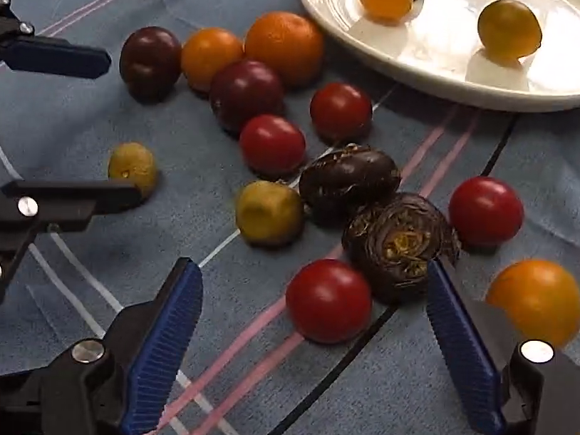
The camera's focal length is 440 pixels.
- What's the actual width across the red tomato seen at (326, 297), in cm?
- about 3.0 cm
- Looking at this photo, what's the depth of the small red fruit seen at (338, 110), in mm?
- about 212 mm
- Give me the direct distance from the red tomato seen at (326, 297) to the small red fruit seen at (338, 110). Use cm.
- about 9.7 cm
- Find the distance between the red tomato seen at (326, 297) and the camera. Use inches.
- about 5.7 in
